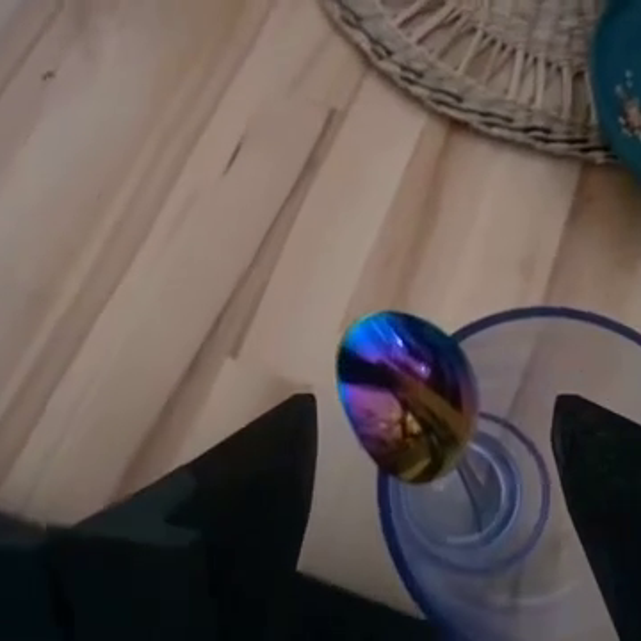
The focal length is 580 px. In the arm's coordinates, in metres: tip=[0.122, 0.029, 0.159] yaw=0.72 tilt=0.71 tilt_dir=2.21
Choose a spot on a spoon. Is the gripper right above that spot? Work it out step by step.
Spoon: pixel (397, 410)
Spot straight below the gripper: (434, 440)
Gap right in the picture ≈ -0.008 m
Gap up in the picture ≈ 0.006 m
Picture right, in the arm's axes = (cos(yaw), sin(yaw)) = (cos(0.72), sin(0.72)) = (0.752, 0.659)
Picture up, in the arm's axes = (-sin(yaw), cos(yaw)) = (-0.659, 0.752)
Move = gap right × picture right + gap up × picture up = -0.008 × (0.752, 0.659) + 0.006 × (-0.659, 0.752) = (-0.010, -0.001) m
Target = tip + move = (0.122, 0.029) + (-0.010, -0.001) = (0.112, 0.028) m
Length of the move = √((-0.010)² + (-0.001)²) = 0.010 m
Lined up (within 0.02 m)? 0.010 < 0.02, so yes
